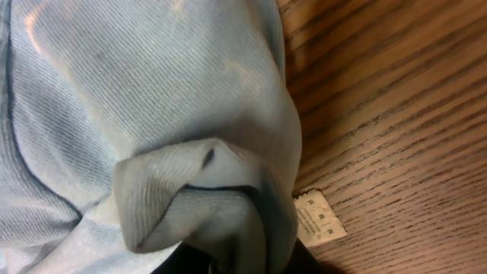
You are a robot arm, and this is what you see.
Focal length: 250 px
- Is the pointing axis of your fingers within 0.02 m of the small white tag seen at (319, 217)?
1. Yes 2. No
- 2. No
